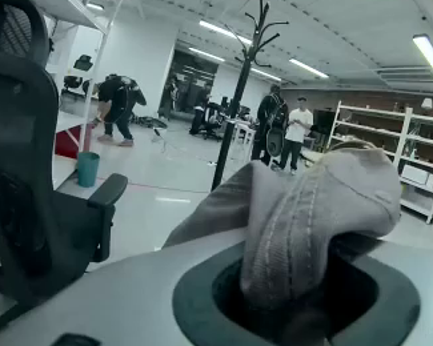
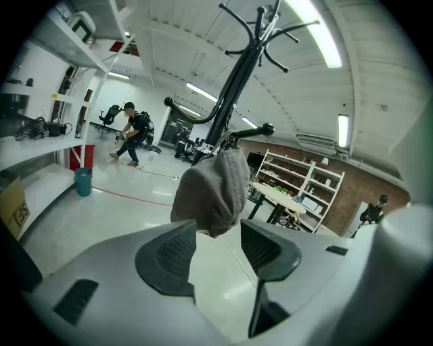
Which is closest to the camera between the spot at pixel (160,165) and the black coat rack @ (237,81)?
The black coat rack @ (237,81)

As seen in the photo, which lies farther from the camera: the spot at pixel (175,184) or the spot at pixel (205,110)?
The spot at pixel (205,110)

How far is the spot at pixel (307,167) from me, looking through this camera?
2.71 m

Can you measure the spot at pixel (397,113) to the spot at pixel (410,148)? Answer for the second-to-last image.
0.74 m

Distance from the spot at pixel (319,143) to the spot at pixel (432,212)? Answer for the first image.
3.33 m

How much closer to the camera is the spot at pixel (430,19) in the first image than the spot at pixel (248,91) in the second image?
1.35 m

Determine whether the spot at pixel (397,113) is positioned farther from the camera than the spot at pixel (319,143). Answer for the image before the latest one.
No

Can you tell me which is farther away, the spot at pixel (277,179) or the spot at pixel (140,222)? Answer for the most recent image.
The spot at pixel (277,179)

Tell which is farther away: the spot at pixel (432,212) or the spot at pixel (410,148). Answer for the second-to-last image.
The spot at pixel (410,148)

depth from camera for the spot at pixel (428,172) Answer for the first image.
2.29 m

